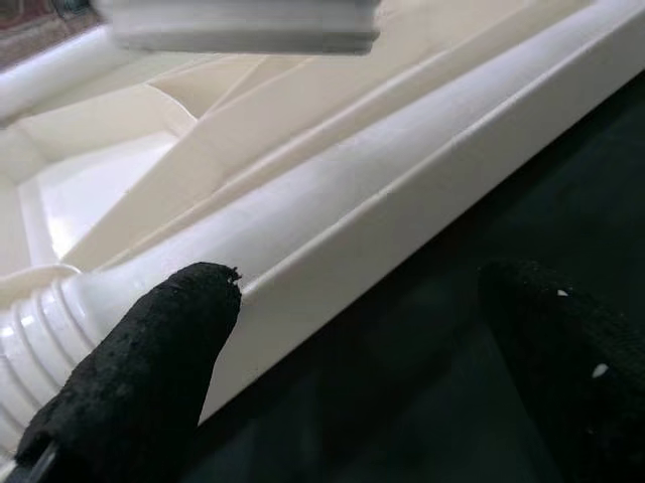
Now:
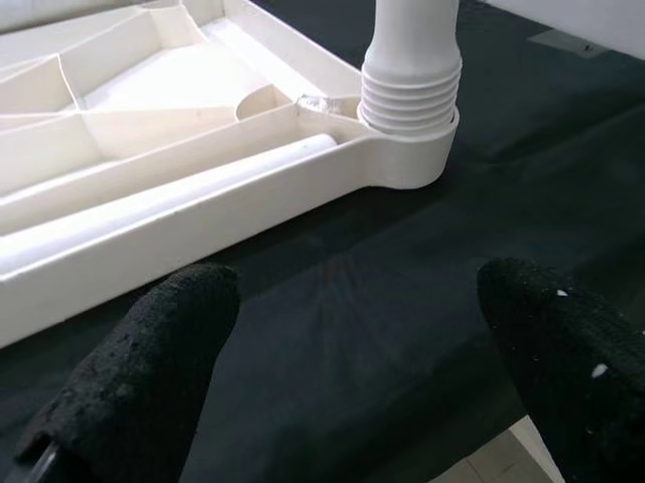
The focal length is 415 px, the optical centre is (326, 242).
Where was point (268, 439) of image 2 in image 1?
out of view
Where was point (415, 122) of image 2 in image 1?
out of view
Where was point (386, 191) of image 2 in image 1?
out of view
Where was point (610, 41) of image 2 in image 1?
out of view
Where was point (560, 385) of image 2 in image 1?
on the gripper
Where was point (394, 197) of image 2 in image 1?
out of view
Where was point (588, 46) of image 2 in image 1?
out of view
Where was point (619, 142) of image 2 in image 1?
out of view
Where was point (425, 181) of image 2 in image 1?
out of view
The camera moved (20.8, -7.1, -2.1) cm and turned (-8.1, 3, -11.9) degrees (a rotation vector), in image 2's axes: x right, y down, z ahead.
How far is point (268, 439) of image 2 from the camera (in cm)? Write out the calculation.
Same point in image 1: out of view, so can't triangulate
Depth by eye ≈ 15.8 cm
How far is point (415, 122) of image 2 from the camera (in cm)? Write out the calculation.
Same point in image 1: out of view, so can't triangulate
Depth by eye ≈ 21.0 cm
